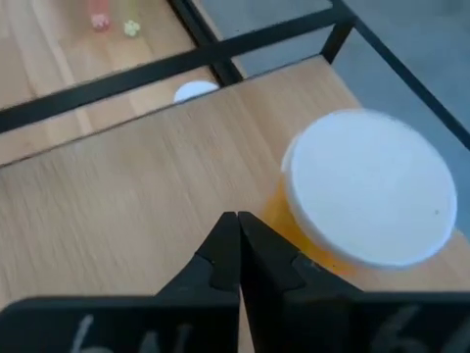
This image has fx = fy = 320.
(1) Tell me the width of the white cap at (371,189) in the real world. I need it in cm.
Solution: Approximately 4.8 centimetres.
